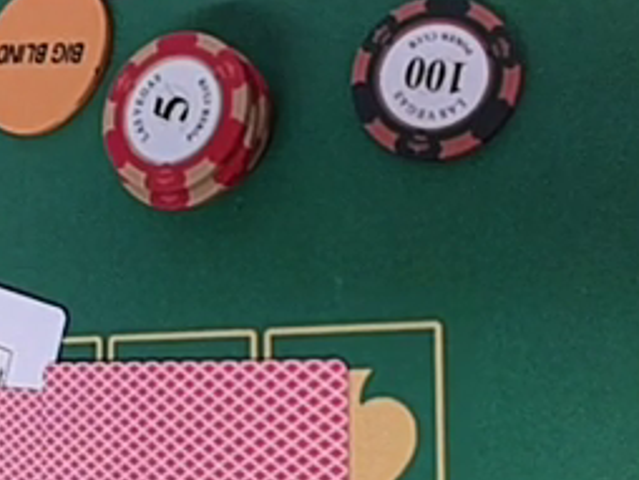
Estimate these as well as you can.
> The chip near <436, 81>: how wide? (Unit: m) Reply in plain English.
The true width of the chip near <436, 81> is 0.041 m.
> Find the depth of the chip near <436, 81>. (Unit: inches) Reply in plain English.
The distance from the camera to the chip near <436, 81> is 7.6 in.
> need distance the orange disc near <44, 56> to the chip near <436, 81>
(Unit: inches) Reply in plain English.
The distance of the orange disc near <44, 56> from the chip near <436, 81> is about 4.6 in.
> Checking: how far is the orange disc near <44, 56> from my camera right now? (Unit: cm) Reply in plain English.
The range from the camera to the orange disc near <44, 56> is 23.5 cm.
